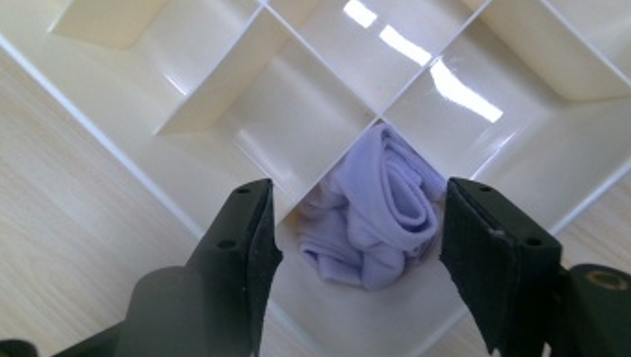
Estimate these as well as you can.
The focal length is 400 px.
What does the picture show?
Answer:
A black two-fingered gripper is positioned around a bunched-up lilac cloth in one compartment of a cream-coloured divided tray on a light wood-grain surface.
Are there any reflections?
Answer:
Yes, bright light reflects off the glossy surface in the upper part of the photo.
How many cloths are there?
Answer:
Just one.
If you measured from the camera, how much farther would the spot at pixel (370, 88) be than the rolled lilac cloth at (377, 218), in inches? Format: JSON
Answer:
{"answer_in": 1.9}
